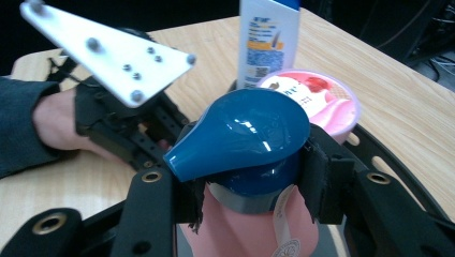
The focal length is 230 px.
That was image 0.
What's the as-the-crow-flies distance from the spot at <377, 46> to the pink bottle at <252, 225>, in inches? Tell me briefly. About 61.4 inches.
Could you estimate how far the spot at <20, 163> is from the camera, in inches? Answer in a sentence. It's about 8.8 inches away.
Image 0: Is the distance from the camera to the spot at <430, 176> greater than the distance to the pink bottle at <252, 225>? Yes
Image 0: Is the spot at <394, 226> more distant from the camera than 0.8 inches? Yes
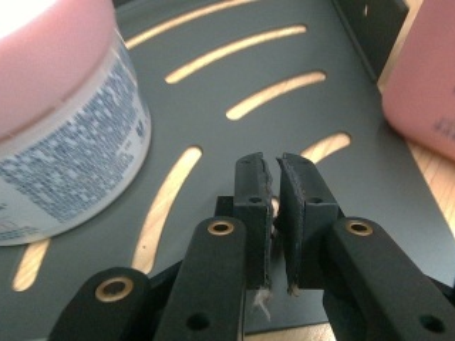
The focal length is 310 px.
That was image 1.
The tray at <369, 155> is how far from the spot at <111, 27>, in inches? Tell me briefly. Estimated: 4.2 inches.
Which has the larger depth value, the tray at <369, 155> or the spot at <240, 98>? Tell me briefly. The spot at <240, 98>.
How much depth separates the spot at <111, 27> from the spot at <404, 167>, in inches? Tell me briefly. 1.1 inches.
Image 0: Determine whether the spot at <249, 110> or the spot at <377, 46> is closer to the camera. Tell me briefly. The spot at <249, 110>, by the look of it.
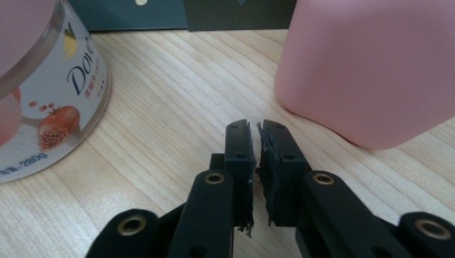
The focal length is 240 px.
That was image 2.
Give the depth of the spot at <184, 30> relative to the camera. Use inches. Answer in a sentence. It's roughly 6.0 inches from the lens.
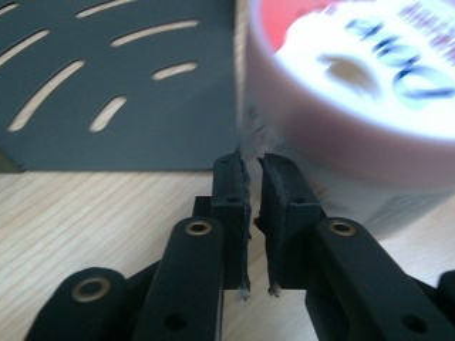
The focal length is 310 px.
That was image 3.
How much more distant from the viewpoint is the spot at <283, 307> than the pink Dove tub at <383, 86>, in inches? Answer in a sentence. The spot at <283, 307> is farther by 1.4 inches.
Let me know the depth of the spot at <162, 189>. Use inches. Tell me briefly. Roughly 5.5 inches from the viewpoint.
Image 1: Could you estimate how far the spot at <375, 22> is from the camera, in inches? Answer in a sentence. The camera is 5.6 inches from the spot at <375, 22>.
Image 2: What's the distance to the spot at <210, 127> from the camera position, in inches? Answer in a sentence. The spot at <210, 127> sits about 4.9 inches away.
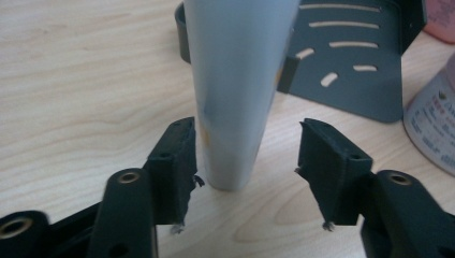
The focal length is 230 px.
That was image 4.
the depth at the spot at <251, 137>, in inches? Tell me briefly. 4.4 inches or so.
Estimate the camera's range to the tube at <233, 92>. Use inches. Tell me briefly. 3.5 inches or so.
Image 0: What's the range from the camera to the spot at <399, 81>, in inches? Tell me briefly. Approximately 14.1 inches.
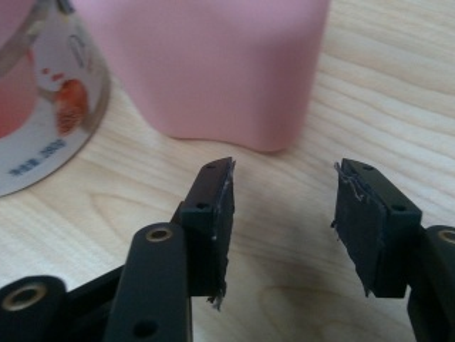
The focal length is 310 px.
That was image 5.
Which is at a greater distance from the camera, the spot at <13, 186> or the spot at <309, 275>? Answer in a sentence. The spot at <13, 186> is farther.
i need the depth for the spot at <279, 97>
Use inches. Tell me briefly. Approximately 3.7 inches.
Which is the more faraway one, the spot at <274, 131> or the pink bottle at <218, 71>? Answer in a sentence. The more distant is the spot at <274, 131>.
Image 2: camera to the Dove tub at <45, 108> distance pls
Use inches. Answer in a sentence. That's 3.6 inches.
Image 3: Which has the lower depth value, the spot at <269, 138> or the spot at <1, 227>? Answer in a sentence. The spot at <269, 138> is in front.
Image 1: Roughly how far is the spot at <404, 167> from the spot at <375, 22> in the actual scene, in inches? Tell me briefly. approx 2.8 inches
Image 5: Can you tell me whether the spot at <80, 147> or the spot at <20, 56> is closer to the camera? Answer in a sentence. It looks like the spot at <20, 56> is nearer.
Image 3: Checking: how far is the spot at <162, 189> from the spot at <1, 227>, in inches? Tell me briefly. Close to 2.7 inches.
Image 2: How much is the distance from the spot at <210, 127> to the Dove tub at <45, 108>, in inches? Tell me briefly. ~2.7 inches
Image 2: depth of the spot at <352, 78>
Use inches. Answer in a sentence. I'd estimate 3.4 inches.
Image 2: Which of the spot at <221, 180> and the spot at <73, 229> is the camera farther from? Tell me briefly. The spot at <73, 229>.
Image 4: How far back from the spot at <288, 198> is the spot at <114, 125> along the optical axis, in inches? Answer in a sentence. The spot at <114, 125> is farther by 1.2 inches.
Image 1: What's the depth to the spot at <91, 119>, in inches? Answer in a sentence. The depth is 3.7 inches.
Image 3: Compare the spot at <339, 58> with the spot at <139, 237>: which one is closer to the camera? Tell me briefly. Should be the spot at <339, 58>.
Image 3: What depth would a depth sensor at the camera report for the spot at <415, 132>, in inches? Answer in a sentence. Its depth is about 2.9 inches.
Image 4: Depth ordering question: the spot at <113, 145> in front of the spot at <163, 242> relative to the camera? No
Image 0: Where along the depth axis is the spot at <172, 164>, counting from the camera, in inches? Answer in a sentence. It's 2.9 inches away.
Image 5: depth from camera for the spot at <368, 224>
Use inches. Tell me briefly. Close to 2.9 inches.
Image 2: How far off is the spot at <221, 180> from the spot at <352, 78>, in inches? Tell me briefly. Estimated: 2.3 inches.
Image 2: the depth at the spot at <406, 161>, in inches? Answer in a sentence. I'd estimate 4.6 inches.
